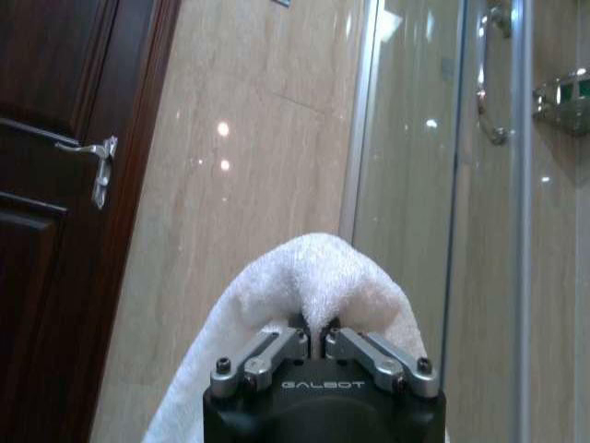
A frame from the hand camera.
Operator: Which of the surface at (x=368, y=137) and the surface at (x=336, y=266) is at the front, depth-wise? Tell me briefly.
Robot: Pretty sure it's the surface at (x=336, y=266).
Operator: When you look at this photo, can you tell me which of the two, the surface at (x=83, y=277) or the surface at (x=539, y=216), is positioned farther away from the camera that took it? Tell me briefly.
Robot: I'd go with the surface at (x=539, y=216).
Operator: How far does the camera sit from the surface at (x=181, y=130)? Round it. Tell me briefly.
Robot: 77 centimetres from the camera.
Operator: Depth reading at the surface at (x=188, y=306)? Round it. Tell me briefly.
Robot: 72 centimetres or so.
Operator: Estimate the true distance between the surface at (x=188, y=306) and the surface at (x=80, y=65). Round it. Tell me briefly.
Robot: I'd say 59 centimetres.
